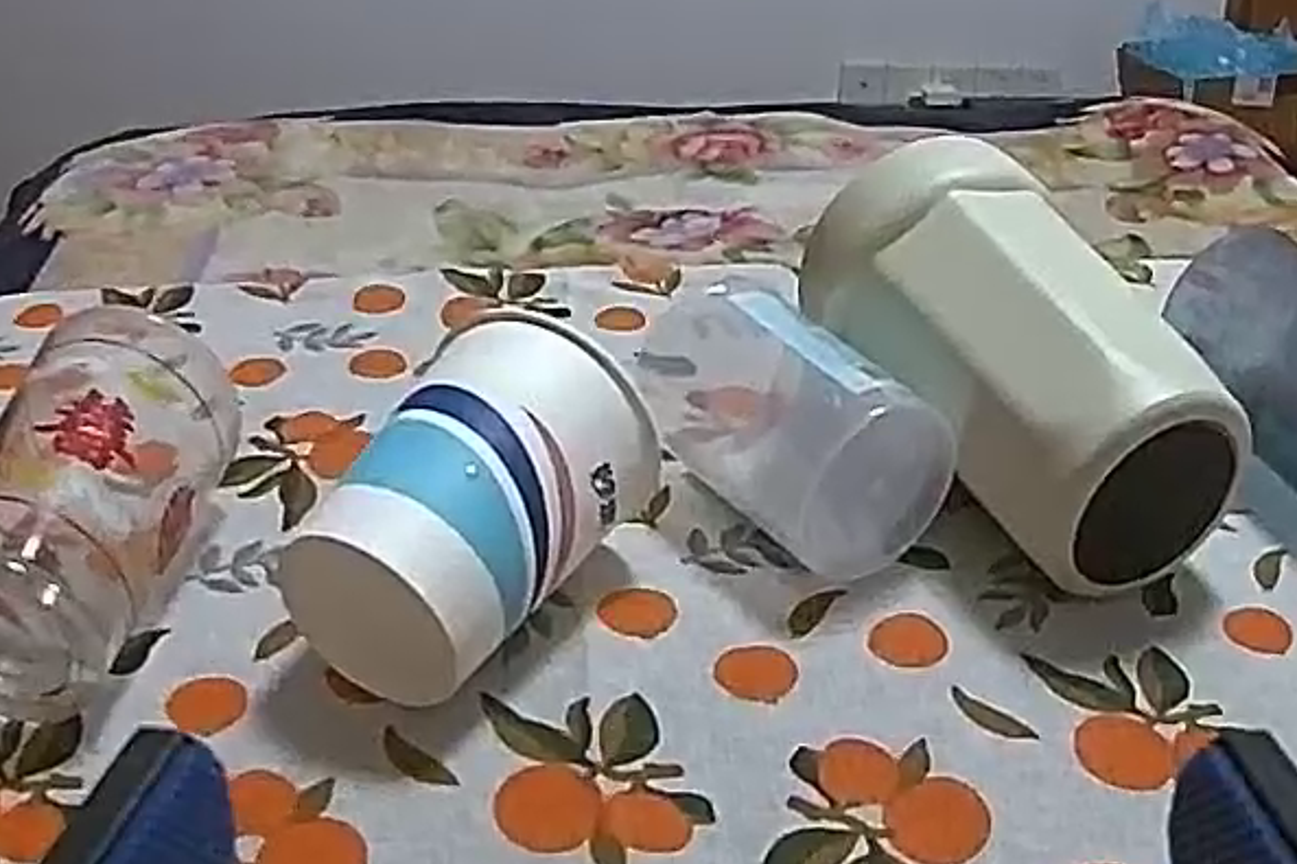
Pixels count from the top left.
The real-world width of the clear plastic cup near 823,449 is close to two inches.
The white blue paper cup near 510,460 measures two inches across.
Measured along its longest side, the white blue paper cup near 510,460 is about four inches.
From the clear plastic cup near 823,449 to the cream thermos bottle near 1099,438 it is three inches.
